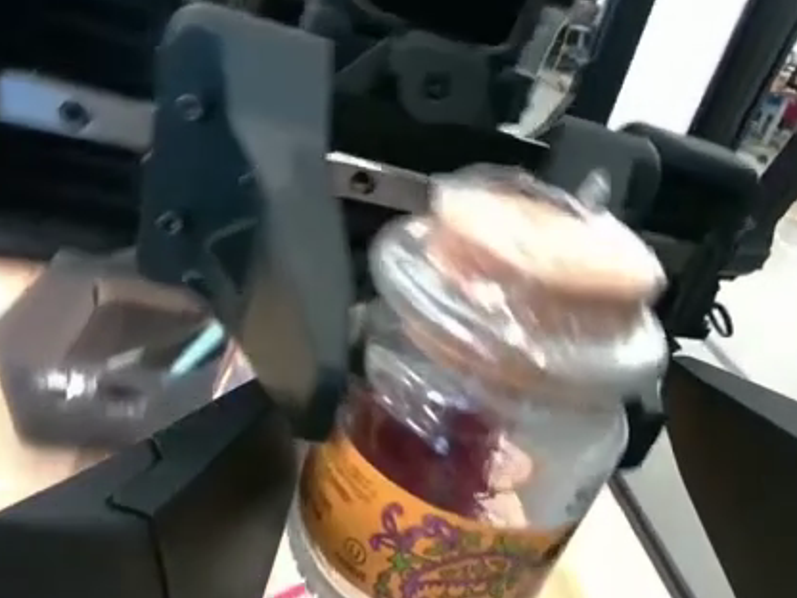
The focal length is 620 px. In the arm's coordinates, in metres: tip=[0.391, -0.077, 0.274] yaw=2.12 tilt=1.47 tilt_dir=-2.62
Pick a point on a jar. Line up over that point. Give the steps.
Jar: pixel (476, 403)
Spot straight below the gripper: below the picture
Error right in the picture ≈ -0.008 m
Error up in the picture ≈ -0.027 m (measured in the arm's xy plane; from this camera angle, the point appears above the landing spot)
Picture right, in the arm's axes = (cos(yaw), sin(yaw)) = (cos(2.12), sin(2.12)) = (-0.522, 0.853)
Picture up, in the arm's axes = (-sin(yaw), cos(yaw)) = (-0.853, -0.522)
Move = error right × picture right + error up × picture up = -0.008 × (-0.522, 0.853) + (-0.027) × (-0.853, -0.522) = (0.027, 0.007) m
Goal = tip + move = (0.391, -0.077) + (0.027, 0.007) = (0.418, -0.070) m
Distance to move = √(0.027² + 0.007²) = 0.028 m
Lined up already (within 0.02 m)? 0.028 ≥ 0.02, so no
